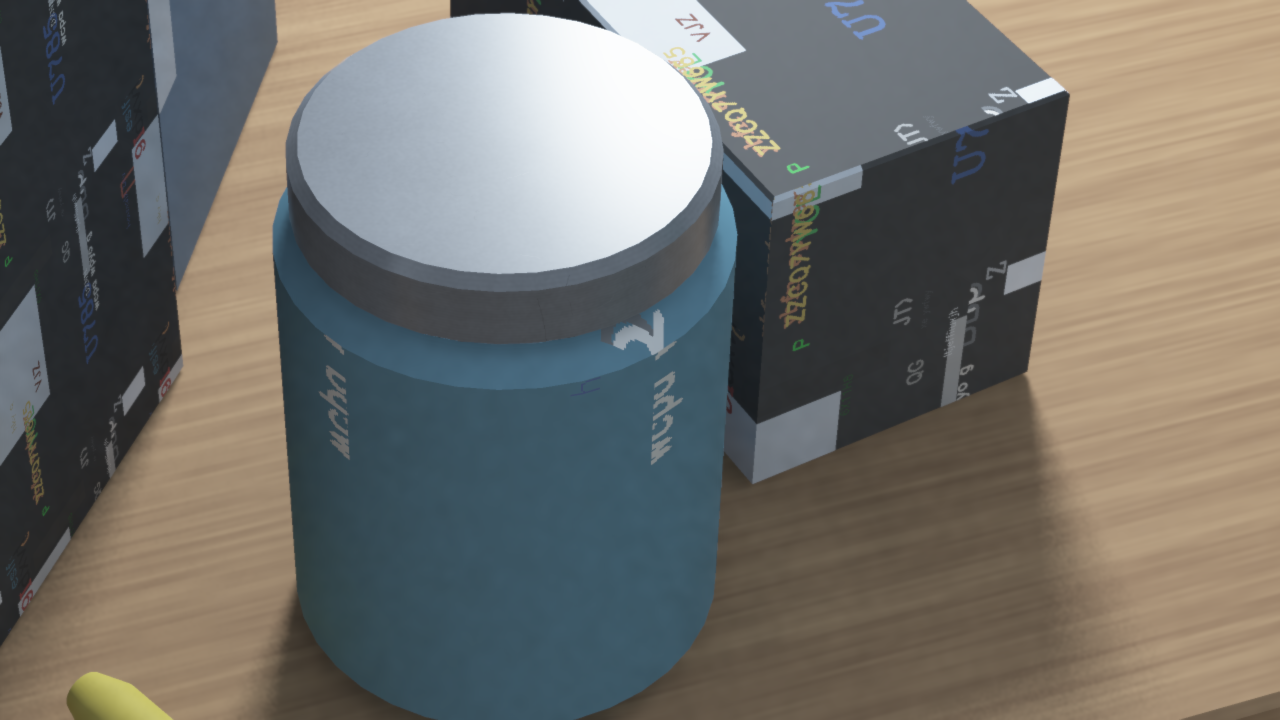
**What is the distance between the box near 860,202 and the jar near 504,365, measured point to point in metres?**
0.101 m

**What is the distance between the surface at 415,399 and the surface at 174,55, measured point to point in metres?**
0.145 m

**What is the distance between the surface at 963,645 and the surface at 885,424, measured point to point in metres?**
0.057 m

**What is the distance between the surface at 974,181 and the surface at 922,79, measured point to point in metres?**
0.021 m

